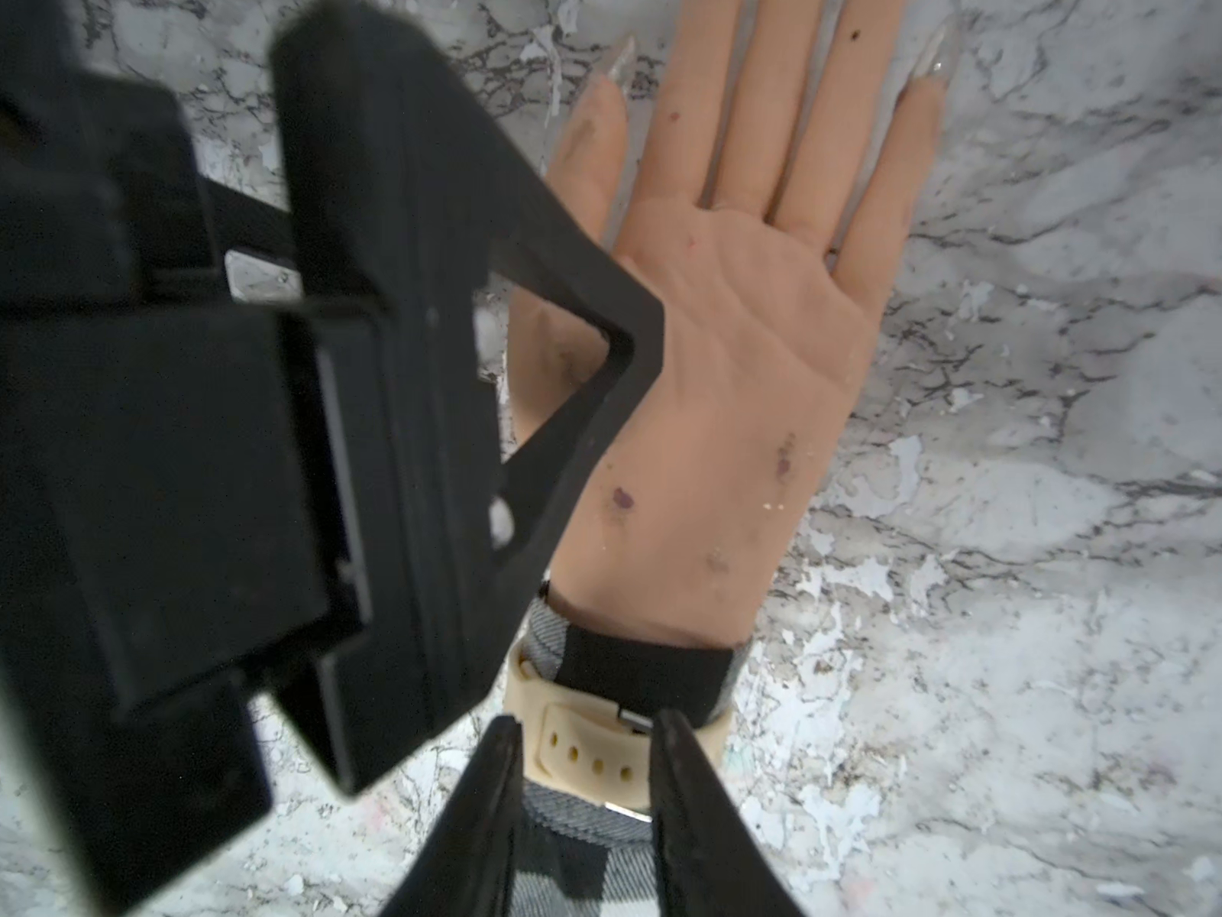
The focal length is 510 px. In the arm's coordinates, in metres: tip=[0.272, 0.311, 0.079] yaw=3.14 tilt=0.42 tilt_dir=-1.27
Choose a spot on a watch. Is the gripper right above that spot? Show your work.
Watch: pixel (582, 758)
Spot straight below the gripper: (603, 608)
Gap right in the picture: about 0.000 m
Gap up in the picture: about -0.009 m
Picture right, in the arm's axes = (cos(yaw), sin(yaw)) = (cos(3.14), sin(3.14)) = (-1.000, 0.002)
Picture up, in the arm's axes = (-sin(yaw), cos(yaw)) = (-0.002, -1.000)
Move = gap right * picture right + gap up * picture up = 0.000 * (-1.000, 0.002) + (-0.009) * (-0.002, -1.000) = (0.000, 0.009) m
Goal = tip + move = (0.272, 0.311) + (0.000, 0.009) = (0.272, 0.320) m
Distance to move = sqrt(0.000^2 + 0.009^2) = 0.009 m
Lined up (within 0.02 m)? 0.009 < 0.02, so yes
